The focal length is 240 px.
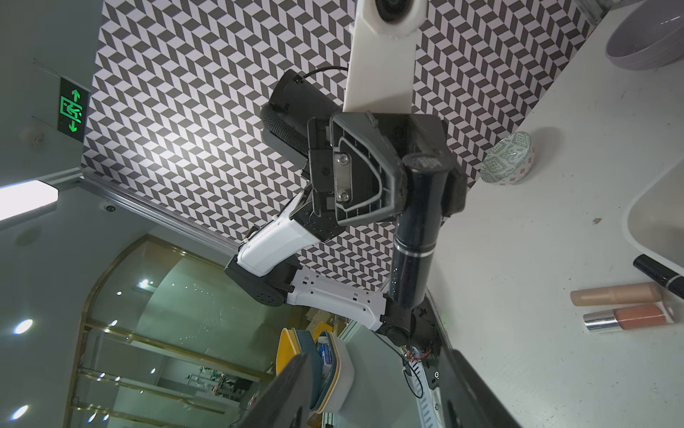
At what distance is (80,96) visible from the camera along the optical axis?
0.513 m

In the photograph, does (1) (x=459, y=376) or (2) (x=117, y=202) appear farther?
(2) (x=117, y=202)

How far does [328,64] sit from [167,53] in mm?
329

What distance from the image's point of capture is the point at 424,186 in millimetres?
93

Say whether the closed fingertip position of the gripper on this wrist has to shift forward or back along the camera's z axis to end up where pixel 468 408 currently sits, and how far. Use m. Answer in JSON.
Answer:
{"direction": "back", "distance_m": 0.030}

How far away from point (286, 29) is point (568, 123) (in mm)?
597

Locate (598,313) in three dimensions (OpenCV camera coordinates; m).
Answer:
(0.295, 0.102, 0.296)

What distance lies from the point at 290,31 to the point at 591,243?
64.5 cm

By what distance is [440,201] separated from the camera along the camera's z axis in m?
0.097

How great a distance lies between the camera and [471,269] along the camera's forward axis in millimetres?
518

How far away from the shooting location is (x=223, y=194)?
2.070ft

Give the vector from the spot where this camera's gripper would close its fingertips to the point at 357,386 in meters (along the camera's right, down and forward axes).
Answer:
(-0.011, 0.369, 0.570)

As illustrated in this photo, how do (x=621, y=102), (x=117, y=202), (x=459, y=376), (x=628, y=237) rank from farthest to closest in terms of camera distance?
(x=117, y=202)
(x=621, y=102)
(x=628, y=237)
(x=459, y=376)

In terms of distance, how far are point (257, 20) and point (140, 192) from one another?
0.487m

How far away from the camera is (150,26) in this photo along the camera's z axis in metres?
0.468

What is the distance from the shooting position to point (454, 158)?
0.102 m

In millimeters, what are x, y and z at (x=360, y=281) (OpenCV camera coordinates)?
(0, 186, 833)

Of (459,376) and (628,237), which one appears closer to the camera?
(459,376)

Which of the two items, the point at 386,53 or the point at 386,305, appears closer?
the point at 386,53

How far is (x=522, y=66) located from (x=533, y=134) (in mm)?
175

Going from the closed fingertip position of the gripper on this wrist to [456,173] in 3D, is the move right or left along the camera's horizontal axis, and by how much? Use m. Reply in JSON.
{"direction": "right", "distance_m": 0.038}

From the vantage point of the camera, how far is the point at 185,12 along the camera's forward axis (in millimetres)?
464

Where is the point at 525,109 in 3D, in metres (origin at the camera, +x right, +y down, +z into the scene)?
(0.429, -0.282, 0.624)

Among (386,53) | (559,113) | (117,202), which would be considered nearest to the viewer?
(386,53)

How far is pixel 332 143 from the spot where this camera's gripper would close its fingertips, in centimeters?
10.7

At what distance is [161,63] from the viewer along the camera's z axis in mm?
495

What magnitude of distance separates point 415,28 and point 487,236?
474 millimetres
